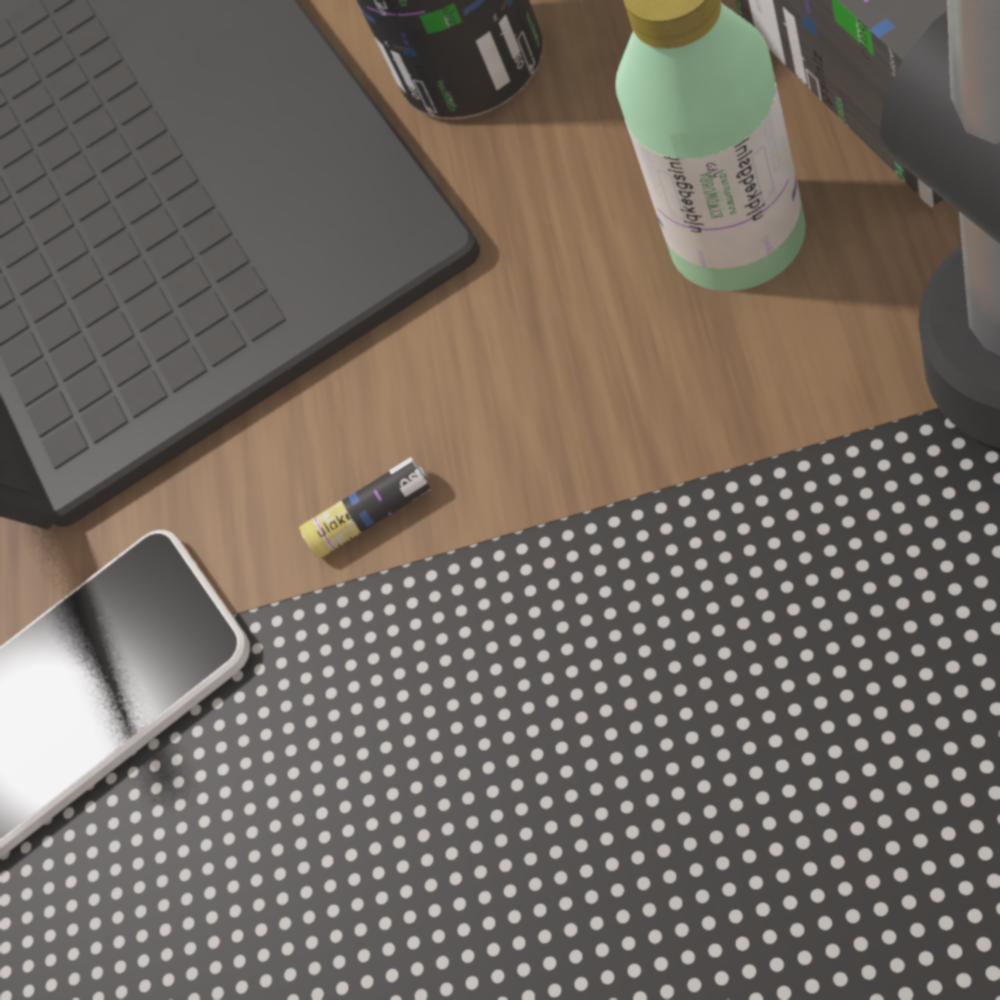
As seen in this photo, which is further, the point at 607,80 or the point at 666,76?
the point at 607,80

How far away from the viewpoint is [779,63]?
68.7 centimetres

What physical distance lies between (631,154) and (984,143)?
0.240 m

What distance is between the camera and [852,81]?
0.627 m

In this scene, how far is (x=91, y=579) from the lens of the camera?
25.71 inches

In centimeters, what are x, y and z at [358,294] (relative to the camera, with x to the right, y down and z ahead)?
(-5.7, -8.3, 67.7)

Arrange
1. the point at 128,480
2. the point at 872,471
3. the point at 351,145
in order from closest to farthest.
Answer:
the point at 872,471 < the point at 128,480 < the point at 351,145

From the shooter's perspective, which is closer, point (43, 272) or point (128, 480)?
point (128, 480)

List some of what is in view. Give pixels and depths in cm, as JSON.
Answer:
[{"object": "bottle", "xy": [711, 141], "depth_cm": 56.6}]

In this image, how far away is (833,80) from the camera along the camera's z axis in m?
0.645

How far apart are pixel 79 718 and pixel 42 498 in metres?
0.097

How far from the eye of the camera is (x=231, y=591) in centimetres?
64.2

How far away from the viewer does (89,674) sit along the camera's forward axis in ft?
2.075

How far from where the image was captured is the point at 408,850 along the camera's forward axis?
0.572 metres

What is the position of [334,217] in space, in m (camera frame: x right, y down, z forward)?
(-0.069, -0.118, 0.700)

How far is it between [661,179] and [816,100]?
0.115m

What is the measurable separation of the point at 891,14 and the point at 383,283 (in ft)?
0.725

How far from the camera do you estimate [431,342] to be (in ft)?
2.200
